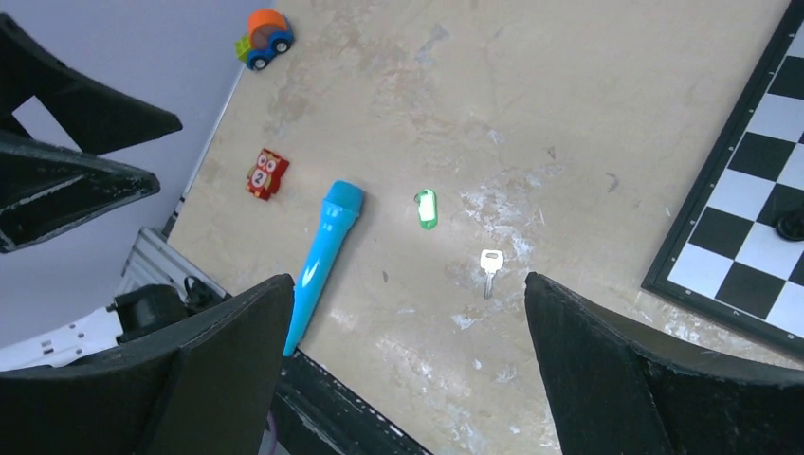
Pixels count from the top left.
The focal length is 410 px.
From the end effector fingertips to the green key tag it is 357 mm.
From the end effector fingertips to the thin metal key it is 314 mm.
